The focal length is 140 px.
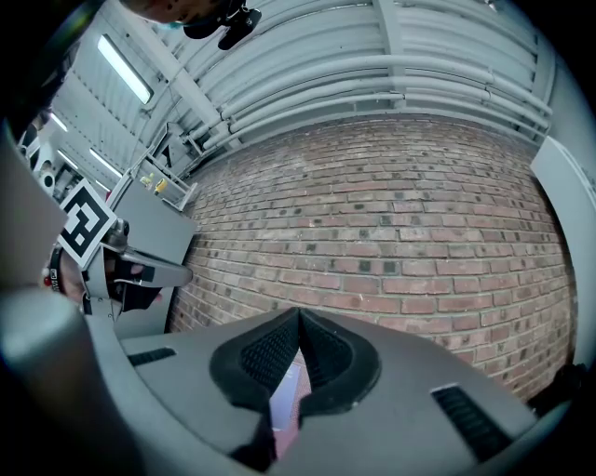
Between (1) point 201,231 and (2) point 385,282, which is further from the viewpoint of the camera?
(1) point 201,231

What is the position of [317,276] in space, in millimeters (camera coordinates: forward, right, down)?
(476, 63, 134)

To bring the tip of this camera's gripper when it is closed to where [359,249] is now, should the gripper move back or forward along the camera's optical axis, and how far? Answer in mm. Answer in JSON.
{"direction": "forward", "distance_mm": 355}

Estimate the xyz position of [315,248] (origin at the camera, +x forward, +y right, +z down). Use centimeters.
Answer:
(52.5, 6.1, 4.0)

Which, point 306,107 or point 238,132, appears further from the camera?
point 238,132

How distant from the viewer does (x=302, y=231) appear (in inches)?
22.80

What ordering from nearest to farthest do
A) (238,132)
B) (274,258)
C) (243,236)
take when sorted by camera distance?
(274,258) → (243,236) → (238,132)

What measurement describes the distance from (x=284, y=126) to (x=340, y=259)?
4.774 feet

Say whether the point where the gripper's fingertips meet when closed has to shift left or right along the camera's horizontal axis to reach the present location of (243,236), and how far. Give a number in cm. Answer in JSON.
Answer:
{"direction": "left", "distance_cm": 28.1}

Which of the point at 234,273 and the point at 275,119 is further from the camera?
the point at 275,119

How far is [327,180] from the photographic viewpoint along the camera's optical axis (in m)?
0.658

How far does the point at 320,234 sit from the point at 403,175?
0.474m

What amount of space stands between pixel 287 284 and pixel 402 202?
21.71 inches

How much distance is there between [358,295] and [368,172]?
1.791 feet

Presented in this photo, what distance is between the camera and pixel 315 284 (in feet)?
1.526

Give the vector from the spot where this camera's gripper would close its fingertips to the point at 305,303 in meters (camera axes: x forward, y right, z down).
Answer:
(0.342, 0.030, 0.169)

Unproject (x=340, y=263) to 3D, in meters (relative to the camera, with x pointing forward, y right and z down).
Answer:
(0.466, 0.141, 0.088)

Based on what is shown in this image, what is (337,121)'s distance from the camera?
3.061 ft

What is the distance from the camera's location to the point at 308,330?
8.9 centimetres

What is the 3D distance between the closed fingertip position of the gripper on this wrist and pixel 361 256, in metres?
0.408

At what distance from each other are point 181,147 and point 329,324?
7.981 ft

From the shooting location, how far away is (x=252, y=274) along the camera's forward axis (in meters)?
0.576

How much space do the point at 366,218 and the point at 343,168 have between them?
32.3 centimetres

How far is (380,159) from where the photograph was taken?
0.601 meters

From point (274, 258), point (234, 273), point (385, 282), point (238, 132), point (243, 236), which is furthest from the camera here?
point (238, 132)

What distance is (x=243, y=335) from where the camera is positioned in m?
0.063

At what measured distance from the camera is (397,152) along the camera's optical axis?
22.94 inches
